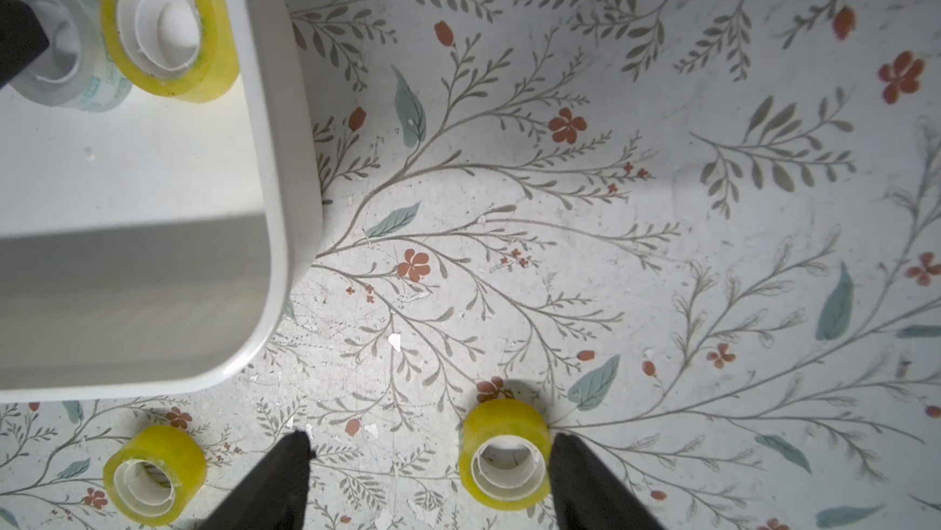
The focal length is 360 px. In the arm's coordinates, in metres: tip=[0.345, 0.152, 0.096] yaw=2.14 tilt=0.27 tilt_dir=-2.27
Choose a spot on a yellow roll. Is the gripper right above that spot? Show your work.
Yellow roll: at (148, 501)
Where the gripper would land: (452, 315)
Offset right in the picture ≈ -0.174 m
Offset up in the picture ≈ -0.110 m
Picture right, in the arm's axes = (cos(yaw), sin(yaw)) = (cos(2.14), sin(2.14)) = (-0.539, 0.842)
Picture up, in the arm's axes = (-sin(yaw), cos(yaw)) = (-0.842, -0.539)
Move = offset right * picture right + offset up * picture up = -0.174 * (-0.539, 0.842) + (-0.110) * (-0.842, -0.539) = (0.186, -0.087) m
New position = tip + move = (0.345, 0.152) + (0.186, -0.087) = (0.531, 0.065) m
Length of the move = sqrt(0.186^2 + (-0.087)^2) = 0.205 m
Lined up (within 0.02 m)? 0.205 >= 0.02, so no
